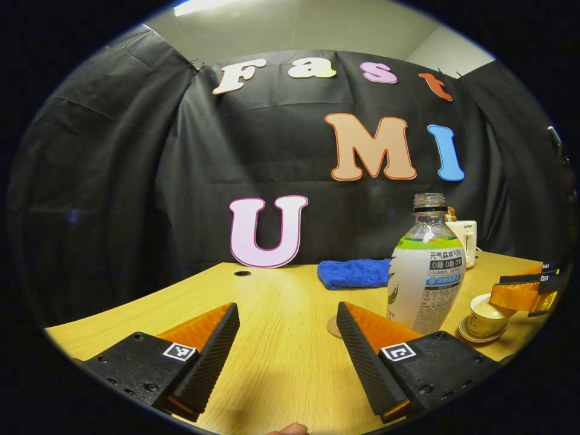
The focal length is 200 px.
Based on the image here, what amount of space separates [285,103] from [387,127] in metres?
0.441

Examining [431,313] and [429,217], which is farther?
[429,217]

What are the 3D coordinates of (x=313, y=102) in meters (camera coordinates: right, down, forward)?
(0.098, -0.551, 0.677)

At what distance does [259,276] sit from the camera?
0.534 metres

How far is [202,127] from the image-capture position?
0.680 metres

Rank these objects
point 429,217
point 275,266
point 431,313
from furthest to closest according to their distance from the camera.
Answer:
point 275,266
point 429,217
point 431,313

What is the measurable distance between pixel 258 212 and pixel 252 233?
0.287ft

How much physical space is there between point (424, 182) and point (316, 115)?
1.747 feet

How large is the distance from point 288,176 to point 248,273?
40.2 cm

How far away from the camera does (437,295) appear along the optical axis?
0.092 meters

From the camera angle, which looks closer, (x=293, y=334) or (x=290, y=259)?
(x=293, y=334)

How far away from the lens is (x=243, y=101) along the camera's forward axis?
27.37 inches

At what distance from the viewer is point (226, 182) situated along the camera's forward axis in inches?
27.31

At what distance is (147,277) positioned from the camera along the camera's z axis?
570 mm

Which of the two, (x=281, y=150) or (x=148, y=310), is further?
(x=281, y=150)

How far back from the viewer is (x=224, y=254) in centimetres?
68.7

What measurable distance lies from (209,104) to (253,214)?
2.024 ft

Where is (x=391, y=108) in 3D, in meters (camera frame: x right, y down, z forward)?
(0.457, -0.563, 0.655)

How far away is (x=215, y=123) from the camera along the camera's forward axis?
69.4 centimetres

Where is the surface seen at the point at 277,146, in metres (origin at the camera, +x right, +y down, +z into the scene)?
(-0.047, -0.305, 0.685)

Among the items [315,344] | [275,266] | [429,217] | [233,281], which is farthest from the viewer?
[275,266]

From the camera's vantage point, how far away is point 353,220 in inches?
26.29

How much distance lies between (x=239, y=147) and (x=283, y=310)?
657mm
